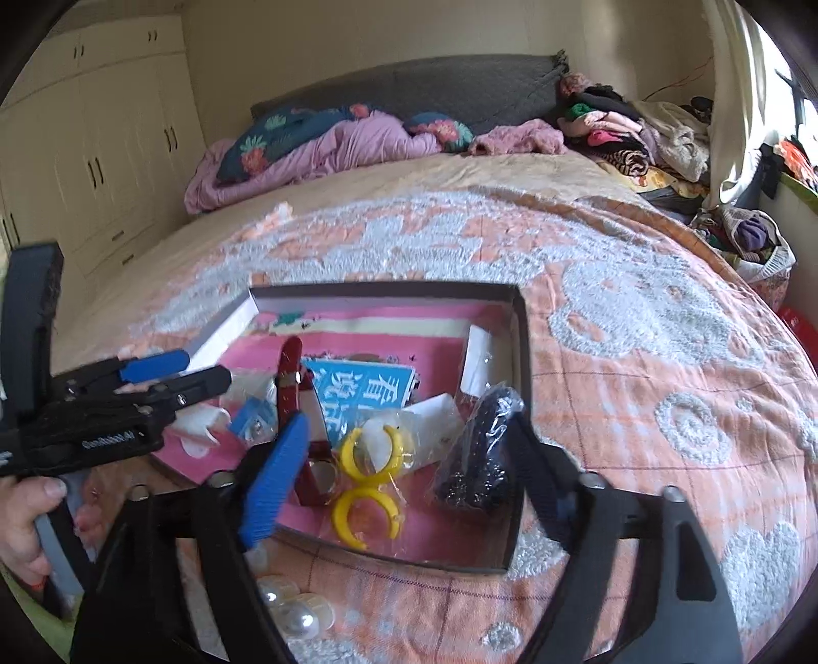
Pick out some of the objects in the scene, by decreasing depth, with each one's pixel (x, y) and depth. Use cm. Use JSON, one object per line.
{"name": "pink cloth", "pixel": [380, 138], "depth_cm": 119.0}
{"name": "floral pillow", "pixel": [454, 136], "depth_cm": 118.5}
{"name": "floral pillow", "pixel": [277, 134], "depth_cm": 115.9}
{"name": "pink cloth", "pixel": [596, 138], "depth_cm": 102.3}
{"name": "pink cloth", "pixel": [535, 135], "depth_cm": 102.2}
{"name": "pink cloth", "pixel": [612, 122], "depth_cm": 93.4}
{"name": "pink cardboard box", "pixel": [424, 326], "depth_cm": 28.8}
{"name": "blue card", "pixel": [343, 388], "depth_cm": 23.8}
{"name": "yellow plastic ring", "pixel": [347, 463], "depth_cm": 16.0}
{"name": "red watch", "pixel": [315, 483], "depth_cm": 15.6}
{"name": "yellow plastic ring", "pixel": [341, 508], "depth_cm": 15.1}
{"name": "black item in plastic", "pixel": [475, 473], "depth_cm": 14.2}

